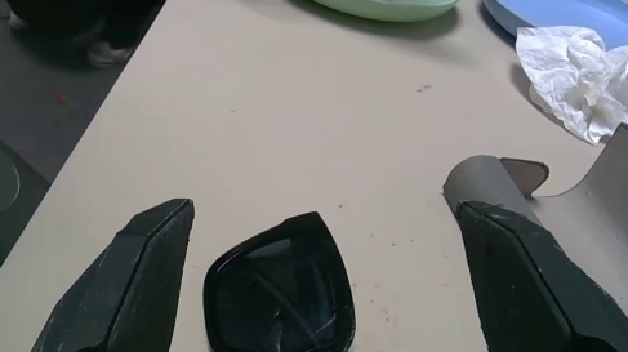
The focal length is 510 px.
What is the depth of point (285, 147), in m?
0.270
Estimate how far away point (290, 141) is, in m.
0.276
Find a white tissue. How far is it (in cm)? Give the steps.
Pixel: (584, 84)
Endpoints: (572, 27), (598, 142)
Apparent span = sqrt((598 - 572)^2 + (142 - 27)^2) = 118 px
Actual span ≈ 8.4 cm
Depth = focal length * actual span / apparent span = 510 * 8.4 / 118 = 36.3 cm
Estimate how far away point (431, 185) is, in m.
0.273
